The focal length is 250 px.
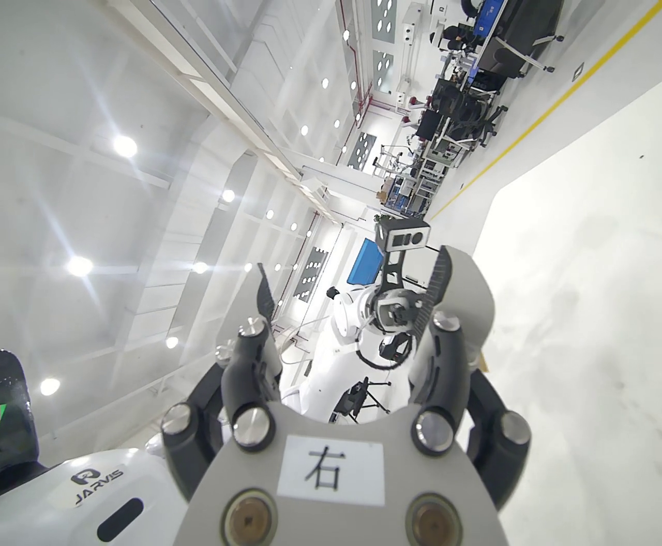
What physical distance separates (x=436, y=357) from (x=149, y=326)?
443.4 cm

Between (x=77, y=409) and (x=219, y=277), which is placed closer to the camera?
(x=77, y=409)

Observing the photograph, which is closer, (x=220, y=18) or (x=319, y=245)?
(x=220, y=18)

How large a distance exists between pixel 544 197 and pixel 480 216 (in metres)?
2.71

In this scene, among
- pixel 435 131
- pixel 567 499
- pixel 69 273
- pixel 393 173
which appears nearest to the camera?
pixel 567 499

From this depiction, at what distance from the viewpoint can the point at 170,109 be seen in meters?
2.79

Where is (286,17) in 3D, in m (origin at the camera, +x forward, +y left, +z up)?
(3.355, 0.670, 3.505)

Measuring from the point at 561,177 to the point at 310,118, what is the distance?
541.1cm

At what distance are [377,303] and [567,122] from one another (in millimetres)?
2397

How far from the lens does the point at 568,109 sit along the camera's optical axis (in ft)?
5.67

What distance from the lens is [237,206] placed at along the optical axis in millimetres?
4143

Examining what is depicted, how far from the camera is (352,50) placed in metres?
5.13

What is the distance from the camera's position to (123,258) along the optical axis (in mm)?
2973

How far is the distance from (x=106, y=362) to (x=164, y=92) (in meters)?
3.49

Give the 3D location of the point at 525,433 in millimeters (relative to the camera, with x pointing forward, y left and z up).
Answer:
(65, -54, -48)

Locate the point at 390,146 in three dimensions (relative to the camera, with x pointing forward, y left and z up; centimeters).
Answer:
(568.9, -134.0, 266.3)

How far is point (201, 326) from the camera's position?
445.6 cm

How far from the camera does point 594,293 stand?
250 mm

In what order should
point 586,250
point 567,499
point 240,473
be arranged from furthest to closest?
point 586,250
point 567,499
point 240,473

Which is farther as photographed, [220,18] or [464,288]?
[220,18]

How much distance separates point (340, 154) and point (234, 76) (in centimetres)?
344.5

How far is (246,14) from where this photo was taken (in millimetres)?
2887

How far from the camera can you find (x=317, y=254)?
21.746 feet
